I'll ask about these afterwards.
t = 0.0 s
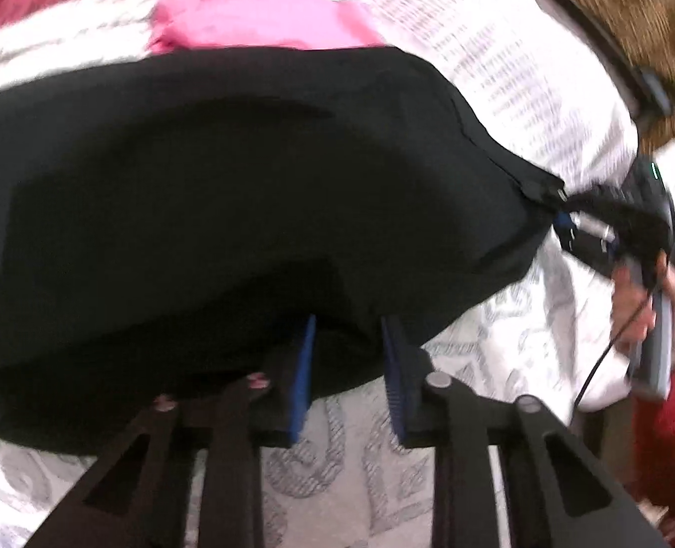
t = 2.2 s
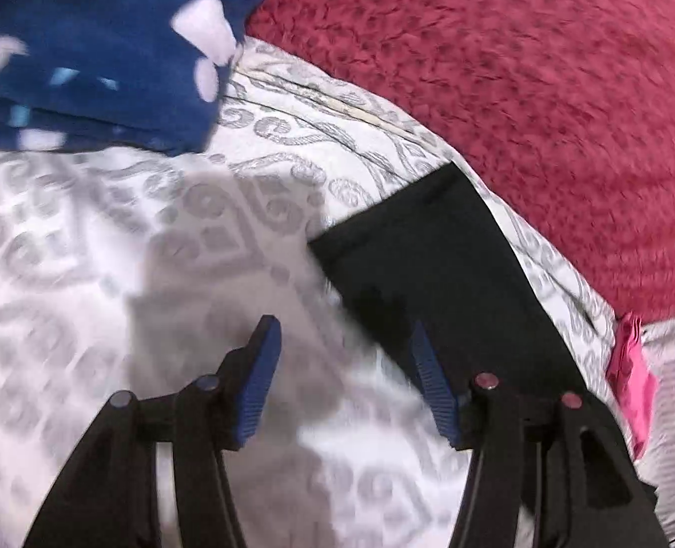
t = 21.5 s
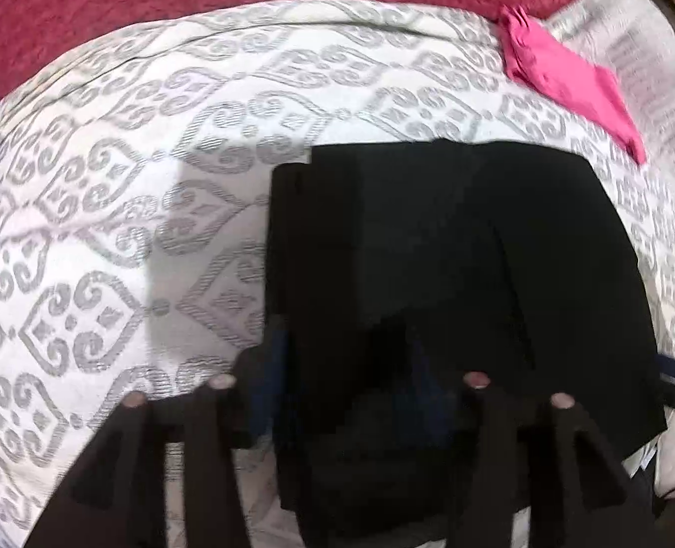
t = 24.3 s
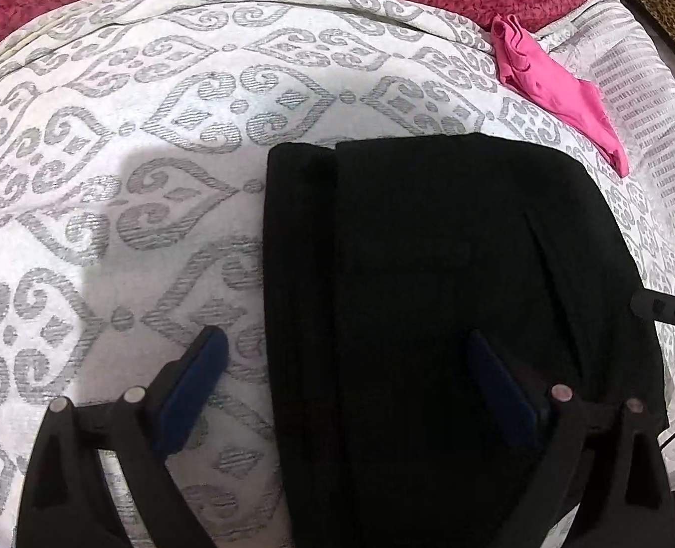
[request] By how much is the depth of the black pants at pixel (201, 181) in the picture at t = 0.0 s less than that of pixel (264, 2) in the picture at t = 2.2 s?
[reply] 62 mm.
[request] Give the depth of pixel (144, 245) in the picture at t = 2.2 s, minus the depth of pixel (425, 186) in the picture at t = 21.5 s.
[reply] -61 mm.
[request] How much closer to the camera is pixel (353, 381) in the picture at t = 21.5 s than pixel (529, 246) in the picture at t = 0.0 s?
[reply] 77 mm.
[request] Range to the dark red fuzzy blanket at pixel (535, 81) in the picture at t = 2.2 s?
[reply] 169 mm.
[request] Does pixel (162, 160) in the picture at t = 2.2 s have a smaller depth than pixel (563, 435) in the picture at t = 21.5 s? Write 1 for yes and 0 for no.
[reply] 0
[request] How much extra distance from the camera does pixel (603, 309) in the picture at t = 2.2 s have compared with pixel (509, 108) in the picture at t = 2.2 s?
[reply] 112 mm.
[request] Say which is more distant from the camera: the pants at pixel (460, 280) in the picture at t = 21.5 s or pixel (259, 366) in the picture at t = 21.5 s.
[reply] The pants at pixel (460, 280) in the picture at t = 21.5 s.
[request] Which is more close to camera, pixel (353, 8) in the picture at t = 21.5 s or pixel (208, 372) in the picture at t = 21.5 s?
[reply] Pixel (208, 372) in the picture at t = 21.5 s.
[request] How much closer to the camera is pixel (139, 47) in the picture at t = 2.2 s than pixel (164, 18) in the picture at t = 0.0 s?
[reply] 79 mm.
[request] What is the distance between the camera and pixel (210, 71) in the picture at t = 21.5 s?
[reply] 212 mm.
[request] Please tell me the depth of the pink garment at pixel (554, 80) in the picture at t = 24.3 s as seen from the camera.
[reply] 319 mm.
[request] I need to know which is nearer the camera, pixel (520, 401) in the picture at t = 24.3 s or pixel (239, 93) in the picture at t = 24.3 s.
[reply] Pixel (520, 401) in the picture at t = 24.3 s.
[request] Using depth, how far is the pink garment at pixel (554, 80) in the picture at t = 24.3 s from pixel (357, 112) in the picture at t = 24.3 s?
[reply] 394 mm.
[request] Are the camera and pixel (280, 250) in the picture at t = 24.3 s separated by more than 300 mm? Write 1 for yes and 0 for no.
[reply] 0
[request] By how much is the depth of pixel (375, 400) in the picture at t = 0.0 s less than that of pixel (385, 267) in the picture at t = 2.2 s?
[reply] 53 mm.
